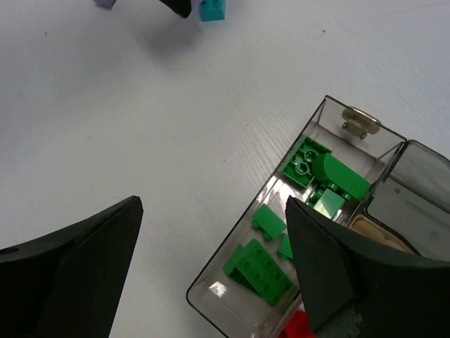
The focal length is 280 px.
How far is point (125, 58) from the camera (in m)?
0.382
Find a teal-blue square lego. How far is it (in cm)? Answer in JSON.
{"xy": [214, 10], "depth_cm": 35.5}
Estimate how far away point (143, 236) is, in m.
0.323
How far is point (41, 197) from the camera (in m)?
0.360
